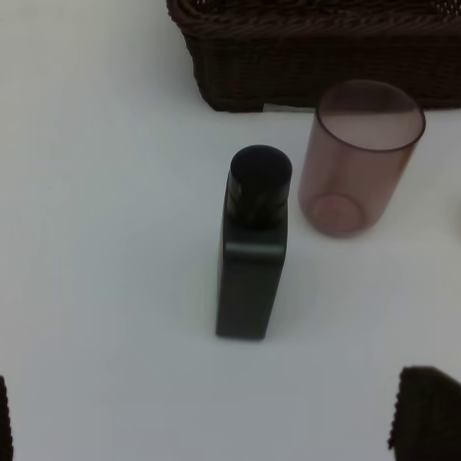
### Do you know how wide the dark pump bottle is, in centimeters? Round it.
3 cm

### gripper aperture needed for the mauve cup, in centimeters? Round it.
6 cm

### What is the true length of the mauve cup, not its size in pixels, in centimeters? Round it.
11 cm

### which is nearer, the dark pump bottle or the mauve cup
the dark pump bottle

